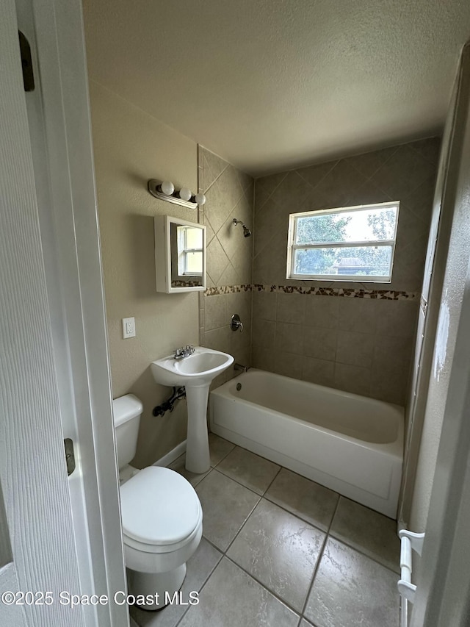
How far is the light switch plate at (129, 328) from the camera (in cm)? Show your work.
Endpoints: (128, 317), (129, 338)
Real span ~ 13.4 cm
Apparent span = sqrt((129 - 128)**2 + (338 - 317)**2) = 21 px
Focal length ~ 250 px
Distance = focal length * real span / apparent span = 250 * 13.4 / 21 = 159.5 cm
